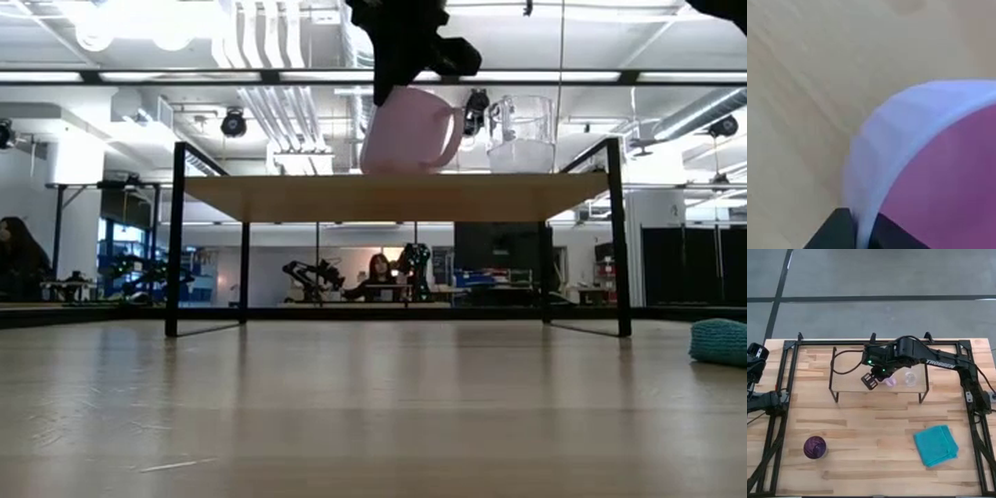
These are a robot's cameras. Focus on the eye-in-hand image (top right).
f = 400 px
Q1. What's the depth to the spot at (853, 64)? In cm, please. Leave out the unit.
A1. 19.7

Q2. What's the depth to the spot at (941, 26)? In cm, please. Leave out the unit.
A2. 19.9

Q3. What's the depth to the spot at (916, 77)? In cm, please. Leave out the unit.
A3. 19.6

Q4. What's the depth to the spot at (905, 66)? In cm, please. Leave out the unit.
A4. 19.7

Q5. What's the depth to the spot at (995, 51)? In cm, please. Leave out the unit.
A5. 19.7

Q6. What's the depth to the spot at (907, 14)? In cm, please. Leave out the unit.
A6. 20.0

